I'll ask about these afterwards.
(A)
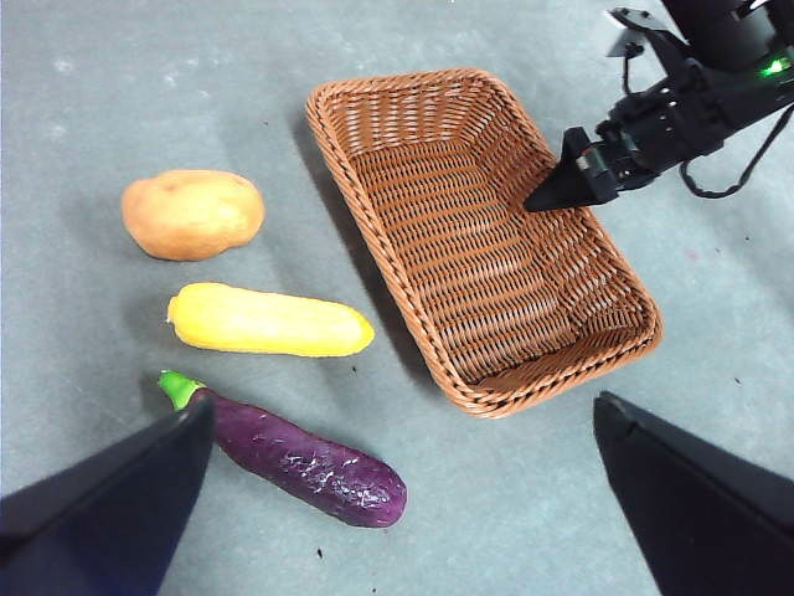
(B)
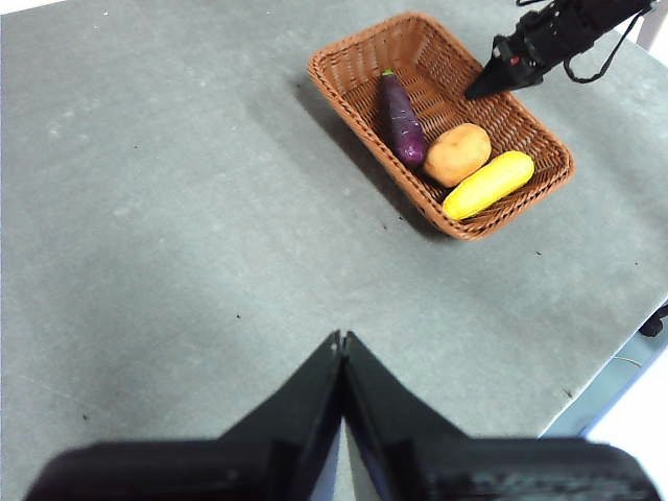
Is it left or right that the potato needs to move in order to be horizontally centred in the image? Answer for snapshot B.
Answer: left
